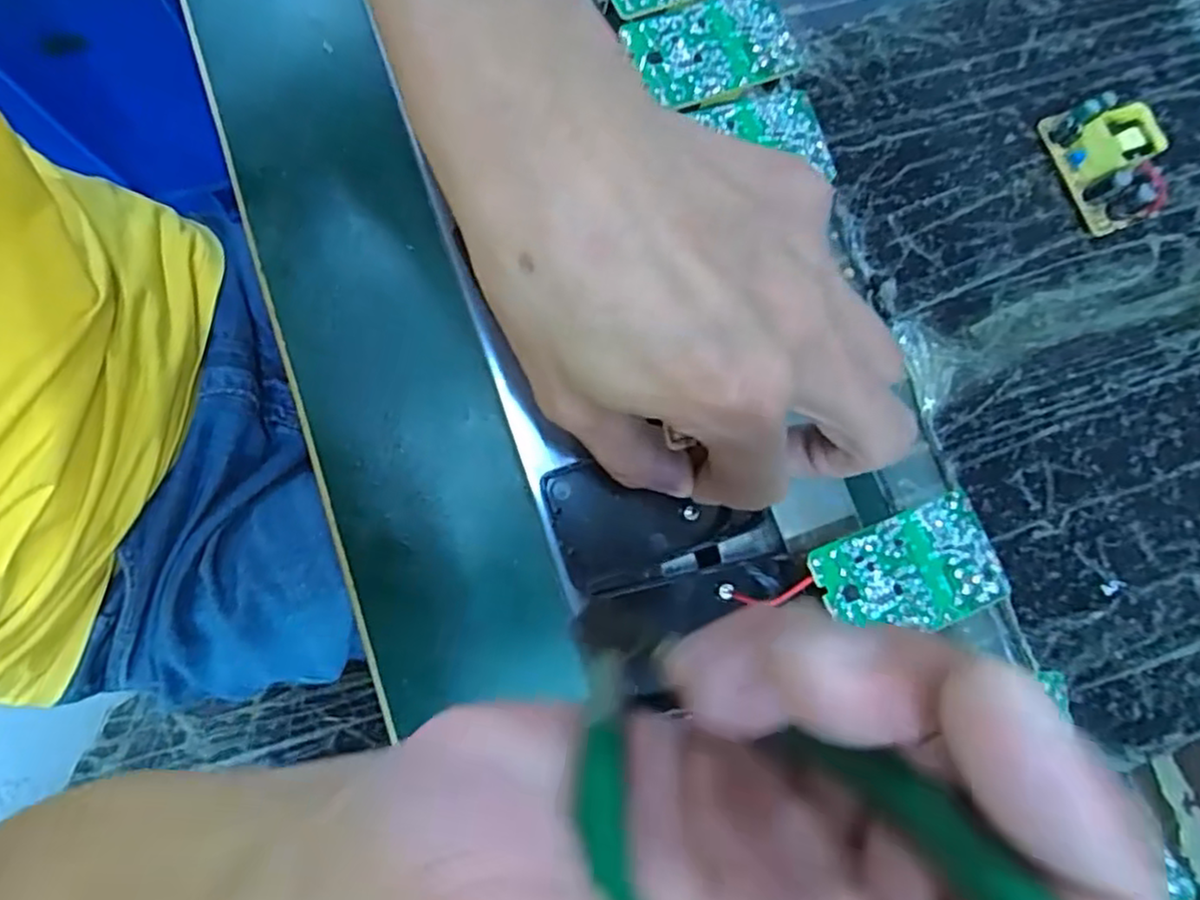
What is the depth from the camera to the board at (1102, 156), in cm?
33.0
